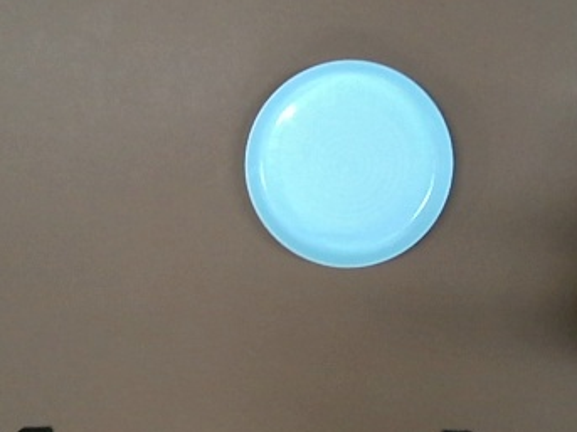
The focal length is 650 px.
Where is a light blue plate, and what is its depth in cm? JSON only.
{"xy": [347, 153], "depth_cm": 59.4}
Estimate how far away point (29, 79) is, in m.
0.616
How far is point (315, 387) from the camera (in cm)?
63.7
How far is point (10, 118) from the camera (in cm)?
62.2
